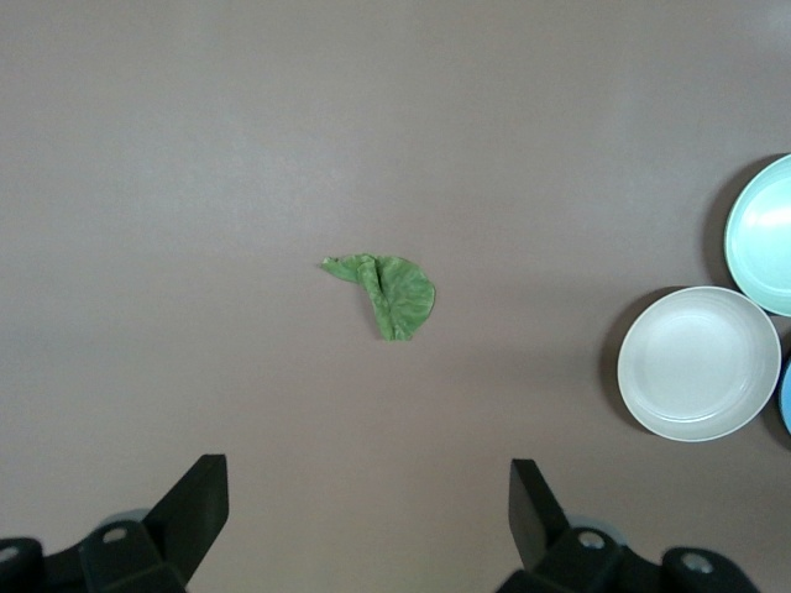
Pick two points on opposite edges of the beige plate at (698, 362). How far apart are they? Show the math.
True size: about 19.8 cm
Opposite edges: (698, 287), (698, 441)
Size in pixels = 441 - 287 = 154 px
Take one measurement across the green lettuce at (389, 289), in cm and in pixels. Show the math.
True size: about 11.7 cm
Opposite edges: (359, 255), (421, 324)
Size in pixels = sqrt((421 - 359)^2 + (324 - 255)^2) = 93 px
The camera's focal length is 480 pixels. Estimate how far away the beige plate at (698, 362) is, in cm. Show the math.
Distance = focal length * true size / size in pixels = 480 * 19.8 / 154 = 61.7 cm
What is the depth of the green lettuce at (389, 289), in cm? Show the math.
Distance = focal length * true size / size in pixels = 480 * 11.7 / 93 = 60.4 cm
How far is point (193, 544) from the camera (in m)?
0.126
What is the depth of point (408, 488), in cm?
64.8
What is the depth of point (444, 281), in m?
0.606
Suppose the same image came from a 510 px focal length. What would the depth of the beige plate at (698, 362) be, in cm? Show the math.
Distance = focal length * true size / size in pixels = 510 * 19.8 / 154 = 65.6 cm
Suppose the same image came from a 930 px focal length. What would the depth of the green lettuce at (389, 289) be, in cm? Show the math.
Distance = focal length * true size / size in pixels = 930 * 11.7 / 93 = 117.0 cm
